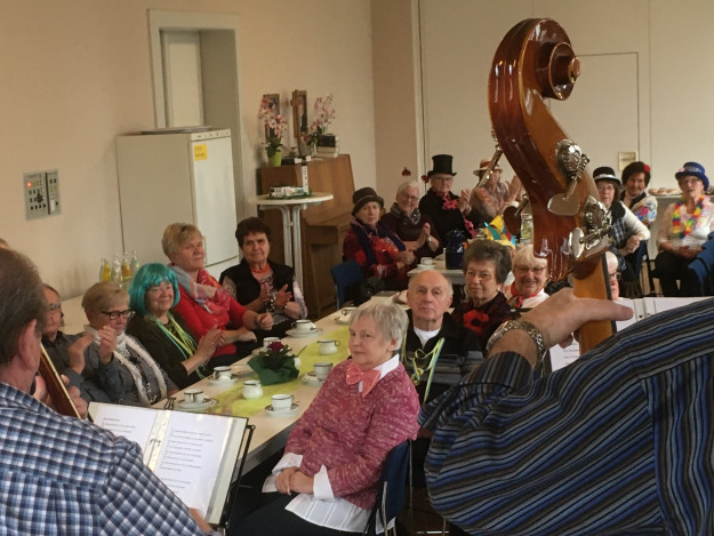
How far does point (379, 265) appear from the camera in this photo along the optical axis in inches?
337

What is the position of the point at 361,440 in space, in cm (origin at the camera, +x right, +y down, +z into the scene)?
(1, 57, 401)

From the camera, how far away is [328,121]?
1132 centimetres

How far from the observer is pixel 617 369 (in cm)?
130

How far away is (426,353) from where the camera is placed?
16.8 ft

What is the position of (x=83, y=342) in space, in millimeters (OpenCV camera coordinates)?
(-1060, 288, 4639)

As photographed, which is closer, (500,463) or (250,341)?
(500,463)

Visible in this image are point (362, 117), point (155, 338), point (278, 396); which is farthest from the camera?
point (362, 117)

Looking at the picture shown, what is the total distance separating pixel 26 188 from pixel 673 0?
770 cm

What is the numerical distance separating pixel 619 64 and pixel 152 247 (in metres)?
6.40

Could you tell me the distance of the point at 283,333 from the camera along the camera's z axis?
679cm

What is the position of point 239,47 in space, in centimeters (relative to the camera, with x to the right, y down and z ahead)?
(-94, -176, 962)

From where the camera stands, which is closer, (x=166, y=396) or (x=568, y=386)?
(x=568, y=386)

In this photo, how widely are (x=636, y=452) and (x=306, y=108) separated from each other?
32.2ft

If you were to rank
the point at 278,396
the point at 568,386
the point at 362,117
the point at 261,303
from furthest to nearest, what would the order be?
the point at 362,117
the point at 261,303
the point at 278,396
the point at 568,386

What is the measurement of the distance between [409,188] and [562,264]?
743 cm

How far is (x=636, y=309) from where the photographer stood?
7.06ft

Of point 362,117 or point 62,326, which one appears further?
point 362,117

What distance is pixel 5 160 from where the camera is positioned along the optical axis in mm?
6941

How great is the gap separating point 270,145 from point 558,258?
8.17 m

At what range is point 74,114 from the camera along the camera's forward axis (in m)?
7.58

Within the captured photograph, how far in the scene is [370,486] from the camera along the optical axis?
154 inches

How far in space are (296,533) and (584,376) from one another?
2756 mm
